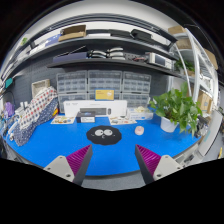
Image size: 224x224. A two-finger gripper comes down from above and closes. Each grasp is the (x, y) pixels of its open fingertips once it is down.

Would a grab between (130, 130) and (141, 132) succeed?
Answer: No

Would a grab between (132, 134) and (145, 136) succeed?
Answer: No

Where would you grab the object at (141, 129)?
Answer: [[133, 130], [144, 132]]

